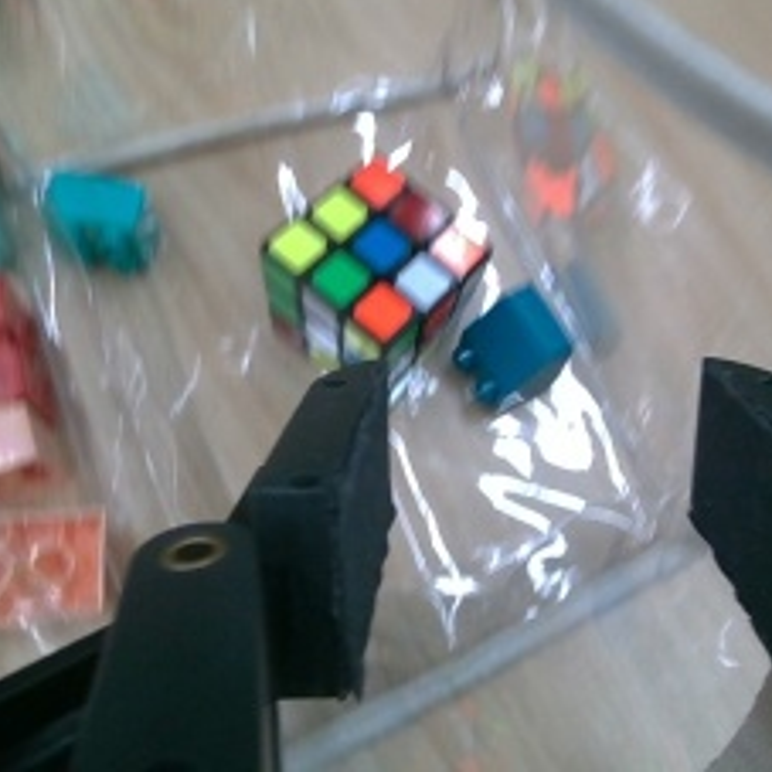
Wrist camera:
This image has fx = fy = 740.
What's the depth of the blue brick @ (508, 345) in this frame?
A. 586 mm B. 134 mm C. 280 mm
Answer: C
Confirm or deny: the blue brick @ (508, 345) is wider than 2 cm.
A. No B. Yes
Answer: B
